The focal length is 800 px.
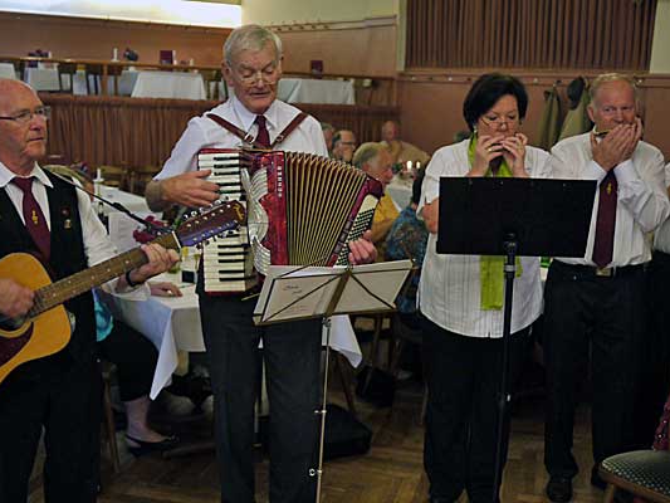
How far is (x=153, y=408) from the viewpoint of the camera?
435 cm

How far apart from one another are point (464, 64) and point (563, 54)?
1.59m

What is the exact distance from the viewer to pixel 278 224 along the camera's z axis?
2.30 meters

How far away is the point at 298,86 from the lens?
11.1 m

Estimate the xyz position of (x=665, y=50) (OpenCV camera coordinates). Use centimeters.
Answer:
(341, -207, 842)

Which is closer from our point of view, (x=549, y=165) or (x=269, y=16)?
(x=549, y=165)

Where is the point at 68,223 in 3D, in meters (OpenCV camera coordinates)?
(-0.79, -0.08, 2.35)

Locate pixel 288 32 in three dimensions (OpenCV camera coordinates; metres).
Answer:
(-0.82, -3.87, 14.16)

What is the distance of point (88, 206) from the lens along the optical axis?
2450 mm

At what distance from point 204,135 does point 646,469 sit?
1747 mm

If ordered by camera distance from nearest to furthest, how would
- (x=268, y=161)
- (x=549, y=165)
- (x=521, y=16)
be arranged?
(x=268, y=161)
(x=549, y=165)
(x=521, y=16)

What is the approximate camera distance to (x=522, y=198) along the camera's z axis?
2.55 m

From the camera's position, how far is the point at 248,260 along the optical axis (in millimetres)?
2395

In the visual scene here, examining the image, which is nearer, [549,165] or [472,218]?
[472,218]

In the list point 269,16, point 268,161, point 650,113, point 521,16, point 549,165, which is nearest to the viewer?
point 268,161

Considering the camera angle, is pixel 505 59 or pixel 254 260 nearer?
pixel 254 260

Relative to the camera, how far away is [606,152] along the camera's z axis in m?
2.99

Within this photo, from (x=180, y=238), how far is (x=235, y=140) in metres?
0.38

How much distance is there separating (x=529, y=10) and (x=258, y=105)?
28.9ft

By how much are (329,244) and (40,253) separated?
829mm

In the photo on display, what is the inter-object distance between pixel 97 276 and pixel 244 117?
0.67 metres

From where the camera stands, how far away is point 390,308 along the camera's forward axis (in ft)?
7.92

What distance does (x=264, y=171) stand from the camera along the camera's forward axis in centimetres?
229
